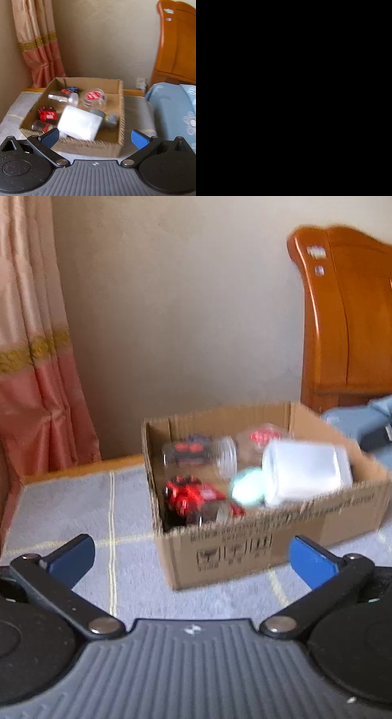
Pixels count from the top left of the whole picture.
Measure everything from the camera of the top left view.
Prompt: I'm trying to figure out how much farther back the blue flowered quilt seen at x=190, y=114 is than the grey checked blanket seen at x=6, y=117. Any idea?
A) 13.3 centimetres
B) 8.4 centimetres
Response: A) 13.3 centimetres

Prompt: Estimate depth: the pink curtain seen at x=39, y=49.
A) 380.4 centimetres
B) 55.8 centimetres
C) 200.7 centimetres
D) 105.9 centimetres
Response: B) 55.8 centimetres

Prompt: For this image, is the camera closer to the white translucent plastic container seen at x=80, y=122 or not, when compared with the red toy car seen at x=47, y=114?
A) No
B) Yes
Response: B) Yes

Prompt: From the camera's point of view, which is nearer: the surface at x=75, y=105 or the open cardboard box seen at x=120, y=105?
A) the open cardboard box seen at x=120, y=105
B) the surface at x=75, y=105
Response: A) the open cardboard box seen at x=120, y=105

